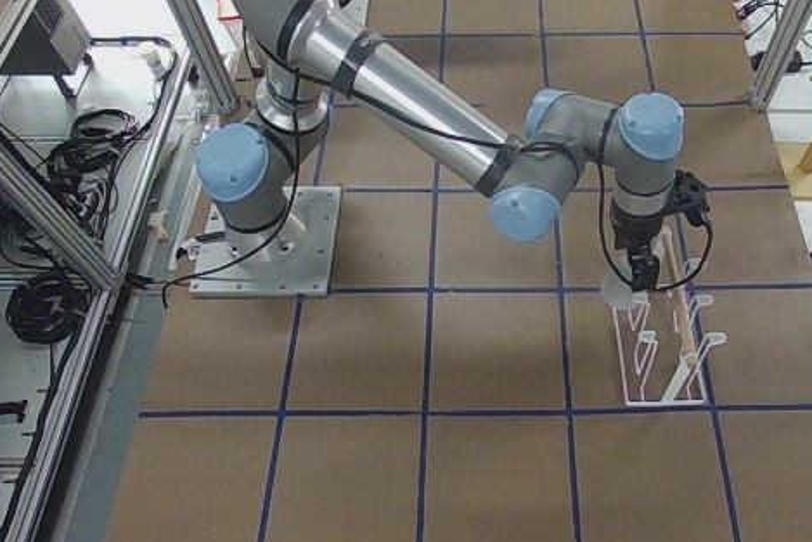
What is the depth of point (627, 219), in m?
0.88
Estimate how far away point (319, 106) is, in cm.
106.9
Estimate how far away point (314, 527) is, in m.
0.97
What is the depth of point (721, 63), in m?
1.49
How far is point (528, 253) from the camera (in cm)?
122.1
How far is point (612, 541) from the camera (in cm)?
95.8
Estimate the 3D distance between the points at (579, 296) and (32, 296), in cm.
172.9
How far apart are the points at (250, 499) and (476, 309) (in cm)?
48.9
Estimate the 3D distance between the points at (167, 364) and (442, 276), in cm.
50.4
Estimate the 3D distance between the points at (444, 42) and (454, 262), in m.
0.63
